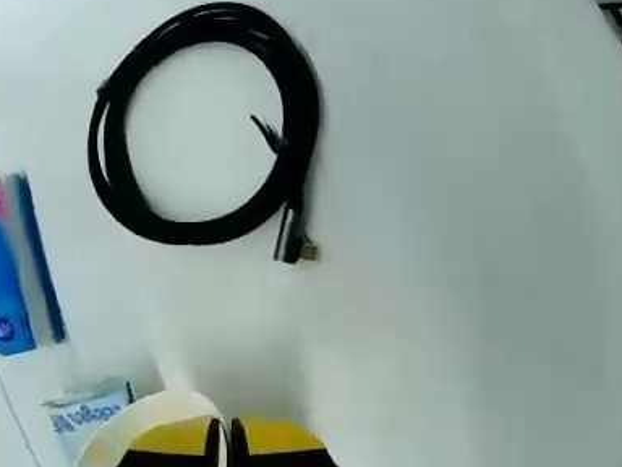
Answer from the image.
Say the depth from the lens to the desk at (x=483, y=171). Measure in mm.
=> approx. 152 millimetres
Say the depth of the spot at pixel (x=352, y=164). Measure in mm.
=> approx. 162 millimetres
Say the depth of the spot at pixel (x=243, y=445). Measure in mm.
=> approx. 87 millimetres
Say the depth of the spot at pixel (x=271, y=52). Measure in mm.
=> approx. 154 millimetres
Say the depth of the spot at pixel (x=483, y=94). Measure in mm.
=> approx. 151 millimetres
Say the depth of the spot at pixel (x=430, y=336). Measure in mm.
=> approx. 157 millimetres
